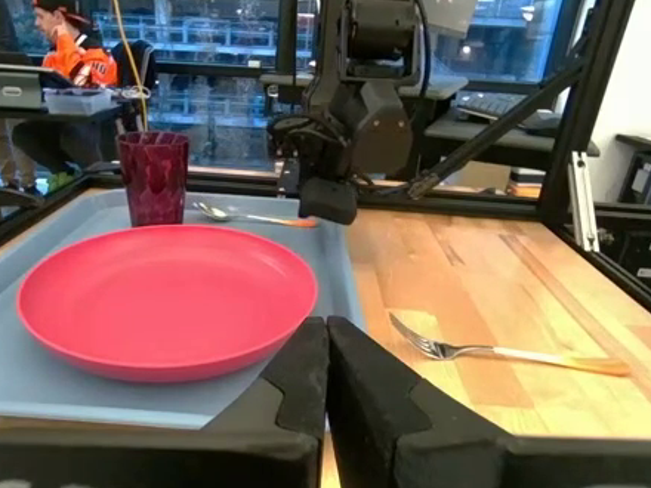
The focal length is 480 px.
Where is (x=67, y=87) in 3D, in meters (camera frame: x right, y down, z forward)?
(-1.109, -0.672, 1.961)

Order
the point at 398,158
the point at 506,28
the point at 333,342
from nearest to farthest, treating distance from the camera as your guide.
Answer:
the point at 333,342
the point at 398,158
the point at 506,28

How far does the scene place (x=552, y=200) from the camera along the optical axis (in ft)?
2.613

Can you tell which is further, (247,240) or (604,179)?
(604,179)

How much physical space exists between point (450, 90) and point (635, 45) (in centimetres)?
206.0

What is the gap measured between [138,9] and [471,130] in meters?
2.855

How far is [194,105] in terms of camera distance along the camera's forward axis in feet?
10.956

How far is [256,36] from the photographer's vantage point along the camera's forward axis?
3.255 meters

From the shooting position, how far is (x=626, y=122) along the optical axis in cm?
283.0

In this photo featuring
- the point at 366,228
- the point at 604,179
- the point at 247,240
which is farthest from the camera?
the point at 604,179

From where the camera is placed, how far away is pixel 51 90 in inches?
74.07

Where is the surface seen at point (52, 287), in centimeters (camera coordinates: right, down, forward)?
(-24.6, 3.9, 40.7)

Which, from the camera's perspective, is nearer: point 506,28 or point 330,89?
point 330,89

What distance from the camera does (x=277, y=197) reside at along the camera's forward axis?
77.4cm

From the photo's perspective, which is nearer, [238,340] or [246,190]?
[238,340]

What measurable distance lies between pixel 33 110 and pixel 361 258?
71.28 inches

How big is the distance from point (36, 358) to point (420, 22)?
472 millimetres

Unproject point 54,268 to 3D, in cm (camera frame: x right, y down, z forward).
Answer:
(-25.3, 2.3, 42.2)

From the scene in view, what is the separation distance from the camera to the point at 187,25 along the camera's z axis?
3202mm

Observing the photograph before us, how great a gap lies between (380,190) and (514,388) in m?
0.459

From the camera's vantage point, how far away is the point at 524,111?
76.5 centimetres

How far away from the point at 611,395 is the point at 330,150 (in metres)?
0.345

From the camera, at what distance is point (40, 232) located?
0.512 metres
